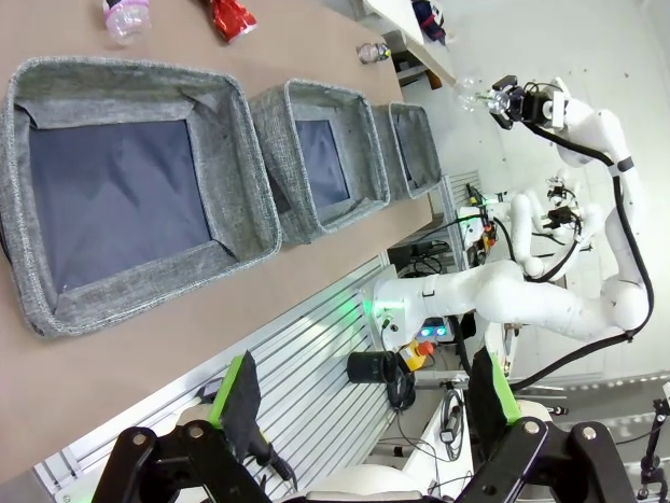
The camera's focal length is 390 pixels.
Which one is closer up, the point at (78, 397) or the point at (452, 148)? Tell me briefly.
The nearer one is the point at (78, 397).
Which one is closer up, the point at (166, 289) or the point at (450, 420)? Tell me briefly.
The nearer one is the point at (166, 289).
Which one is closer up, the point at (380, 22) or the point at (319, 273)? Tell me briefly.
The nearer one is the point at (319, 273).
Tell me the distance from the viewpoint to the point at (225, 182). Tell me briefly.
Around 0.474m.
